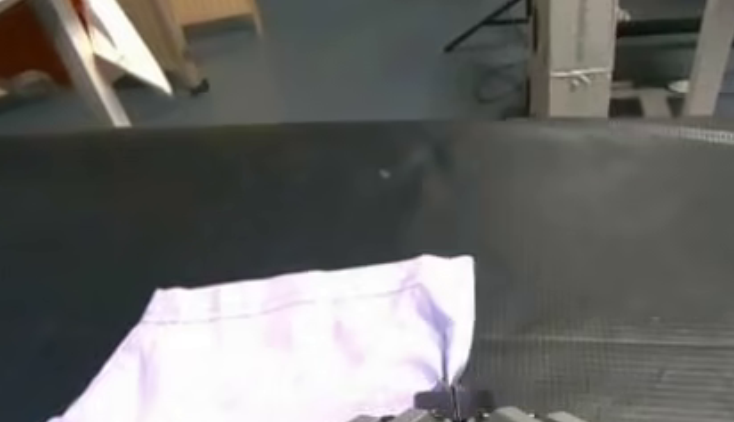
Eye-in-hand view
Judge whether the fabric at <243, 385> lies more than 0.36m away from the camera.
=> Nope
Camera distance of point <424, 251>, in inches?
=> 11.1in
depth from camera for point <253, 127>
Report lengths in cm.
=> 39.5cm
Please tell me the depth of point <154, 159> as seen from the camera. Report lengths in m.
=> 0.386m
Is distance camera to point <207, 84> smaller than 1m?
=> Nope
